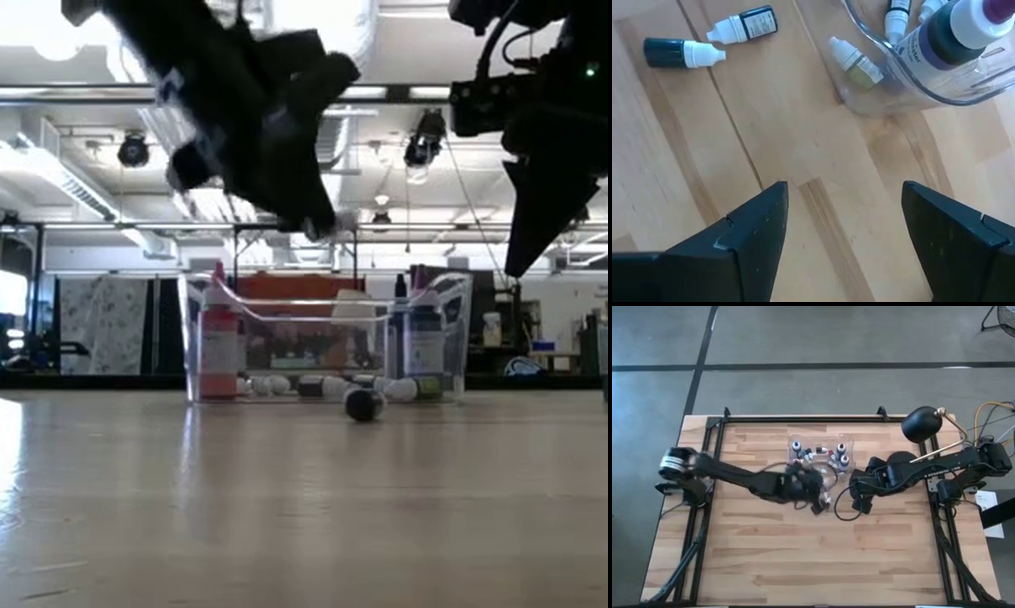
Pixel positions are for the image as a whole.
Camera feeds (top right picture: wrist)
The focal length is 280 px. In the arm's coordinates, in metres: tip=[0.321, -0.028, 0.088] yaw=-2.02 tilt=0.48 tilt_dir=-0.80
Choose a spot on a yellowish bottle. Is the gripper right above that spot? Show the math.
Yellowish bottle: at (854, 64)
Where the gripper would land: (816, 186)
Gap right in the image ≈ 0.025 m
Gap up in the image ≈ 0.090 m
Image right, in the arm's axes = (cos(yaw), sin(yaw)) = (cos(-2.02), sin(-2.02)) = (-0.434, -0.901)
Image up, in the arm's axes = (-sin(yaw), cos(yaw)) = (0.901, -0.434)
Move = gap right · image right + gap up · image up = 0.025 · (-0.434, -0.901) + 0.090 · (0.901, -0.434) = (0.070, -0.062) m
Goal = tip + move = (0.321, -0.028) + (0.070, -0.062) = (0.391, -0.090) m
Distance to move = √(0.070² + (-0.062)²) = 0.094 m
Lined up (within 0.02 m)? 0.094 ≥ 0.02, so no
